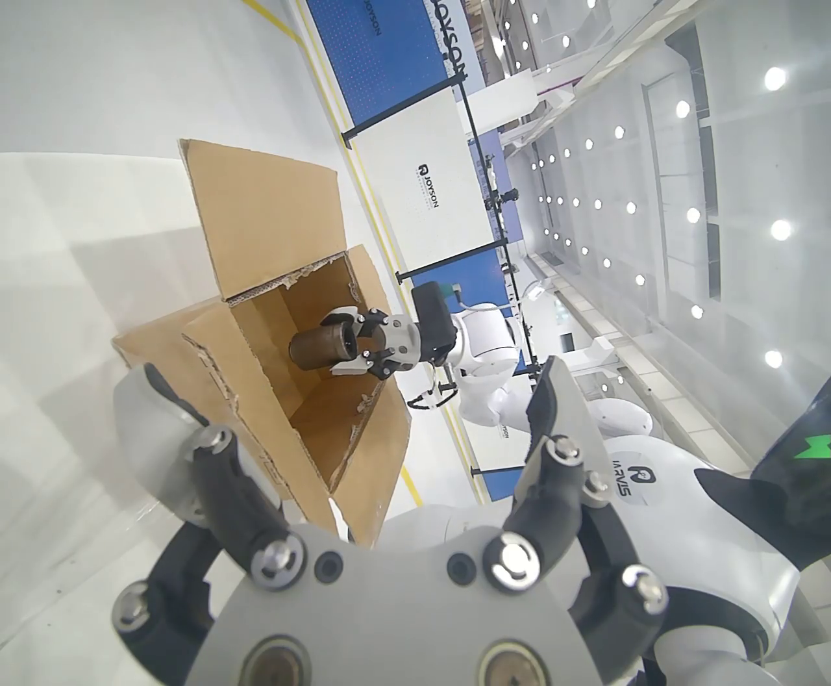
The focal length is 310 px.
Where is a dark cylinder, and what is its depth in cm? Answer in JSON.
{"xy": [324, 346], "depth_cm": 37.3}
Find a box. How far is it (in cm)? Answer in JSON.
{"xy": [324, 436], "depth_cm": 43.9}
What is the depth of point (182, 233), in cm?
41.1
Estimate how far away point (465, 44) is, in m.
3.602
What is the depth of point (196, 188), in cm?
22.0
